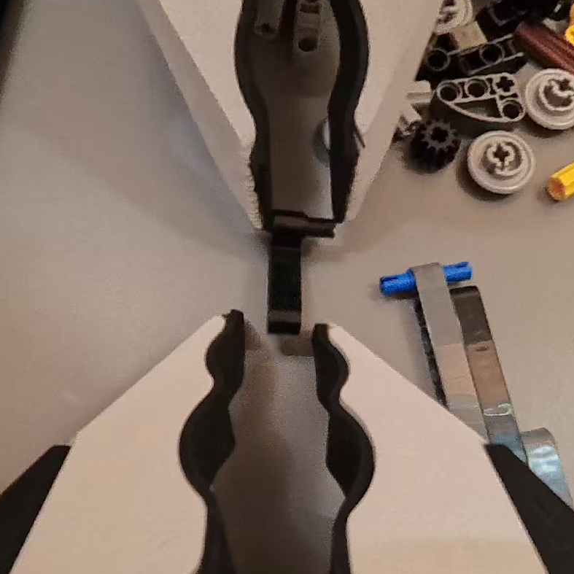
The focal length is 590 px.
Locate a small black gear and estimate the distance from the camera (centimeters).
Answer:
(429, 147), 16.8 centimeters

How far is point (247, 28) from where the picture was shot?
0.443 ft

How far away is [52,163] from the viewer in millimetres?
170

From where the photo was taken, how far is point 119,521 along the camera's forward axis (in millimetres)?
76

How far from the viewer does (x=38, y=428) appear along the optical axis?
5.61 inches

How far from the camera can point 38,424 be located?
143 millimetres

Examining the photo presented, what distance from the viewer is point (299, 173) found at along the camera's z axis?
17.2cm
